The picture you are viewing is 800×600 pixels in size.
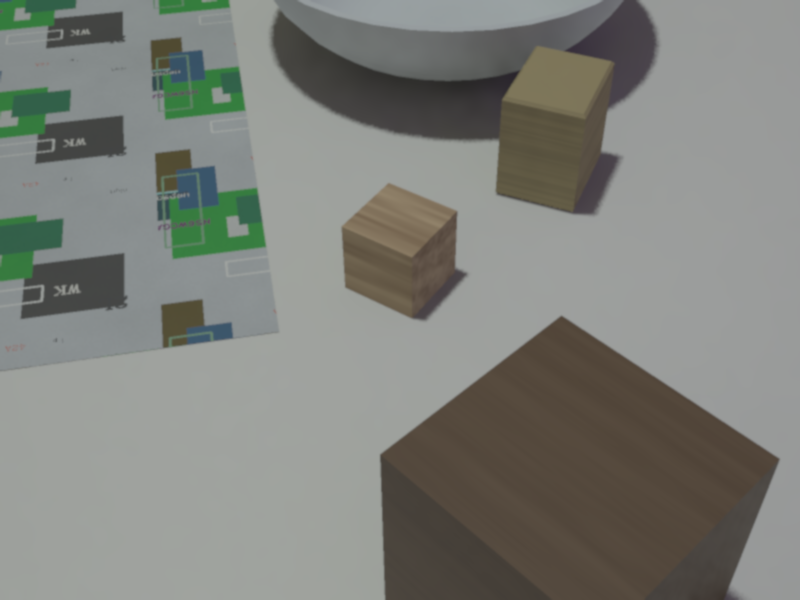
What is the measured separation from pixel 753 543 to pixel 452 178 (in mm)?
166

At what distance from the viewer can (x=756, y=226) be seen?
1.164 feet

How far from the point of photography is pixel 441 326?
32.3 centimetres

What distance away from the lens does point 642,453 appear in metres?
0.22

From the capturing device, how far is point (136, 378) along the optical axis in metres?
0.31

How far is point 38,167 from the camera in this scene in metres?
0.38

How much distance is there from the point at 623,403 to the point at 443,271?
116 mm

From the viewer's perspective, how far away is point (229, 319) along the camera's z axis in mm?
325

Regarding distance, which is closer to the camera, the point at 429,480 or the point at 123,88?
the point at 429,480

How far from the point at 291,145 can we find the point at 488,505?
8.45 inches

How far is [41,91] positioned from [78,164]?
5.4 cm

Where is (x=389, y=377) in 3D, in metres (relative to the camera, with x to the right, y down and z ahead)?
(-0.003, 0.023, 0.308)

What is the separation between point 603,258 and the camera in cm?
34.4

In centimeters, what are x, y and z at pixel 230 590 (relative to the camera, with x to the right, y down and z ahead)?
(-4.1, 7.1, 25.9)

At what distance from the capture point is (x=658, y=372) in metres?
0.31

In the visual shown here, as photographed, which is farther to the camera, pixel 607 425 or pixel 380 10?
pixel 380 10

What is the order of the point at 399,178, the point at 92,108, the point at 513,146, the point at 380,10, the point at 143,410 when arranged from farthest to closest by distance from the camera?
the point at 380,10 > the point at 92,108 > the point at 399,178 > the point at 513,146 > the point at 143,410
